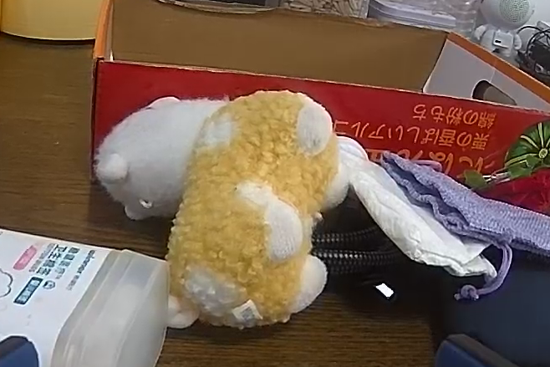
<question>left or right: which way does the yellow plush at x=263, y=170 go to reach the white plush at x=142, y=159?</question>
<answer>left</answer>
<question>Compared with the red cardboard box at x=198, y=42, is the white plush at x=142, y=159 closer to the camera or farther from it?</question>
<answer>closer</answer>
<question>Does the red cardboard box at x=198, y=42 have to move farther from or closer to the camera to get to the yellow plush at x=263, y=170?</question>
<answer>closer</answer>
<question>The white plush at x=142, y=159 stays where it is. Does the red cardboard box at x=198, y=42 need to move up or down in the image to get there?</question>
<answer>down</answer>
